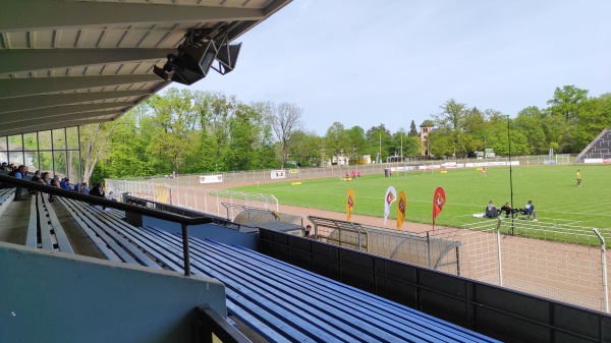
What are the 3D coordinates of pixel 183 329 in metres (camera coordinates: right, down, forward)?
(-0.92, 1.19, 3.10)

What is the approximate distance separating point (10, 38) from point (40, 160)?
23.1 meters

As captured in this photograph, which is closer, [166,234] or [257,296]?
[257,296]

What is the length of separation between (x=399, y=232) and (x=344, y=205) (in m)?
21.7

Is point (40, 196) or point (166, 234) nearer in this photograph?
point (166, 234)

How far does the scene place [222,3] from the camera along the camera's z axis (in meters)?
10.0

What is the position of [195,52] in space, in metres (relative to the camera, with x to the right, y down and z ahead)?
(-3.40, -3.67, 12.65)

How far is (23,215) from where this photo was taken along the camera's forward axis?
28.6ft

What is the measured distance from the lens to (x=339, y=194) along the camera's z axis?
41.0m

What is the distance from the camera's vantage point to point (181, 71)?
44.3ft

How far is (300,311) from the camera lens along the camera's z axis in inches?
218

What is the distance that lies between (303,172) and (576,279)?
64.2 m

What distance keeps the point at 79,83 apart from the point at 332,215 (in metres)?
17.2

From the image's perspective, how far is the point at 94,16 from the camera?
8695 mm

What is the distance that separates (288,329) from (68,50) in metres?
11.3

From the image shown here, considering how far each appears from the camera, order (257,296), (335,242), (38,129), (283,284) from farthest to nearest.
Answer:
(38,129), (335,242), (283,284), (257,296)

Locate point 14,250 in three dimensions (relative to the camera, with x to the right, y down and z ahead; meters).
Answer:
(-1.80, 0.49, 2.54)

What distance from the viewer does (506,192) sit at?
35.8 m

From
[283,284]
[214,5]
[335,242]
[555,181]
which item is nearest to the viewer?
[283,284]

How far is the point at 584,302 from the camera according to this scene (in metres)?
10.0

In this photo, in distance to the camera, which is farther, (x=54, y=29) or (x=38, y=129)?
(x=38, y=129)

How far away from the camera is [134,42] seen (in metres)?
12.3

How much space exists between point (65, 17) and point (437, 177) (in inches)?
2286
